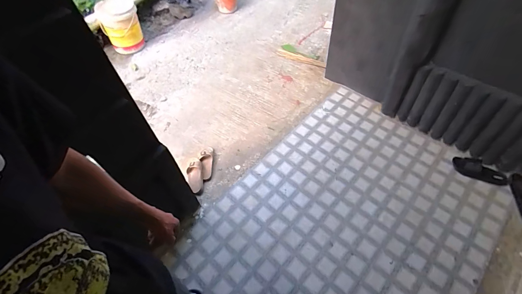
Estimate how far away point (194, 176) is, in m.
1.56
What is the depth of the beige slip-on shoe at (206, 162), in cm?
165.7
